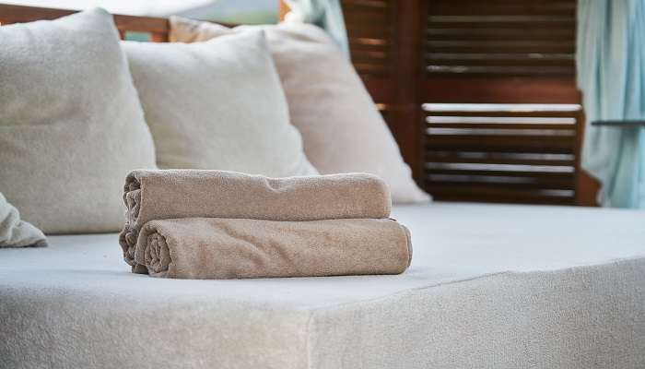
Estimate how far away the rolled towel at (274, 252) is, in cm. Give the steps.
Edges: (135, 249), (413, 249)
True span ≈ 34.6 cm
Span in pixels = 413 - 135 = 278 px
Focal length ≈ 1450 px
Distance from the camera = focal length · true span / span in pixels = 1450 · 34.6 / 278 = 180.5 cm
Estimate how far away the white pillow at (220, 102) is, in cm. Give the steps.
Edges: (121, 42), (317, 173)
True span ≈ 44.7 cm
Span in pixels = √((317 - 121)² + (173 - 42)²) = 236 px
Distance from the camera = focal length · true span / span in pixels = 1450 · 44.7 / 236 = 274.6 cm
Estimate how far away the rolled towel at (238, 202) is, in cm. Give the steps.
Edges: (118, 242), (386, 185)
True span ≈ 35.1 cm
Span in pixels = √((386 - 118)² + (242 - 185)²) = 274 px
Distance from the camera = focal length · true span / span in pixels = 1450 · 35.1 / 274 = 185.7 cm
